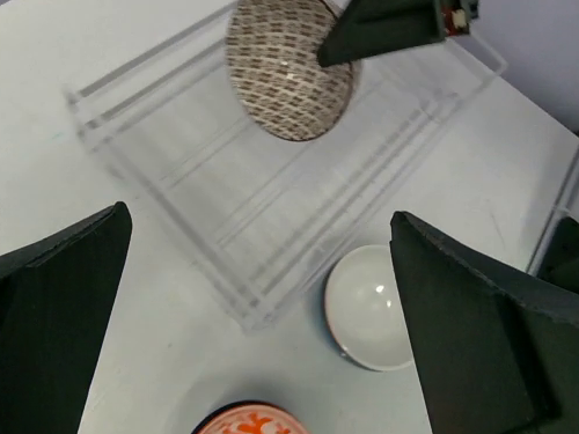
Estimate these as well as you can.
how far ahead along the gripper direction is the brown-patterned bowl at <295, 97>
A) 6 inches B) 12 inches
A)
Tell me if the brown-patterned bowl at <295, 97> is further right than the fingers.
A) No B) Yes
B)
